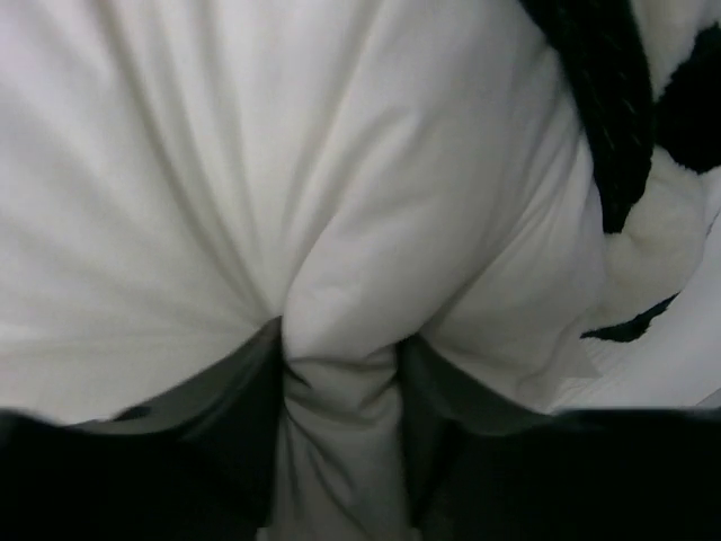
### Depth of the spot at pixel (67, 351) minus depth of the pillowcase located at (484, 169)? I need it in cm. Digits only.
3.7

### I wonder if the spot at pixel (604, 207) is further away from the camera than the spot at pixel (190, 517). (Y/N)
Y

### Pick the nearer of the spot at pixel (46, 209) and the spot at pixel (228, 502).
spot at pixel (228, 502)

